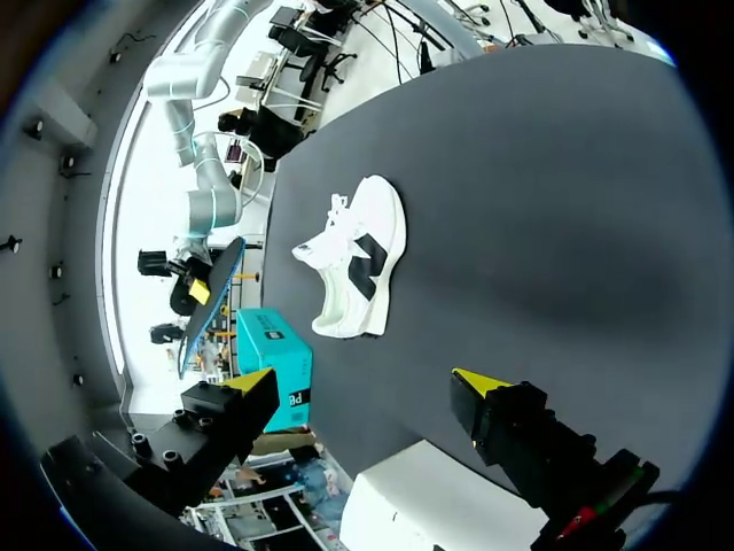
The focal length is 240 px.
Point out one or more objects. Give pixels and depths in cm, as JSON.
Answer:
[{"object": "shoe", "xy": [358, 258], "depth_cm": 37.9}, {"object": "teal box", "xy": [276, 362], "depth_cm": 59.2}]

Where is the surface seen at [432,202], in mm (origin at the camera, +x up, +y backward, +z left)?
(124, -355, -107)

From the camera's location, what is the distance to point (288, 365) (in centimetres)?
61.6

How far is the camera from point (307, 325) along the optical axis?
26.97 inches

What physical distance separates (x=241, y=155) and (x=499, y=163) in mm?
3198

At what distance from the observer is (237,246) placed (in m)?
0.306

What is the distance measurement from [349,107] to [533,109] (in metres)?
2.424

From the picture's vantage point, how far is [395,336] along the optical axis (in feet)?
1.349

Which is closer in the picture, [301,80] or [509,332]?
[509,332]

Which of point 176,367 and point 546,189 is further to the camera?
point 176,367

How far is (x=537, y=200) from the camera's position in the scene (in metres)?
0.227

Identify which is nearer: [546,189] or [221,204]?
[546,189]

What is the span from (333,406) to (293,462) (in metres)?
2.520

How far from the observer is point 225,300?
8.678ft

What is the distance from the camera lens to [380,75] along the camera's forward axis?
165.7 centimetres

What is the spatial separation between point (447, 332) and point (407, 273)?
118 mm

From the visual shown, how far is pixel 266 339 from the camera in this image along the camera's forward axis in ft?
2.182

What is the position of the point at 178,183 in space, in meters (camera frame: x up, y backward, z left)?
(1.255, -2.214, 2.368)
